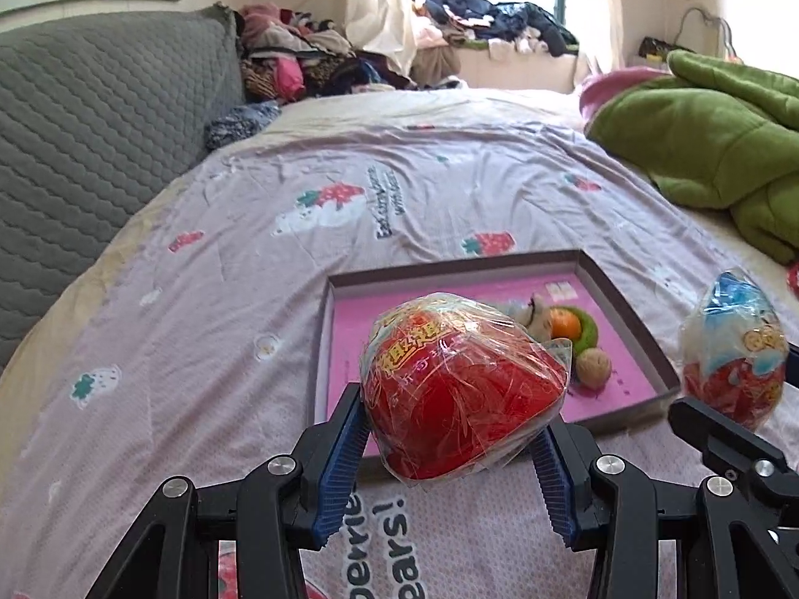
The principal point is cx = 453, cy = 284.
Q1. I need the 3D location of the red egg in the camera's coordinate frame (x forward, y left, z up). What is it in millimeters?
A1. 84, -1, -23

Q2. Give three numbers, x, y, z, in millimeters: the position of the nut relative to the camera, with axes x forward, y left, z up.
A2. 299, -121, -61

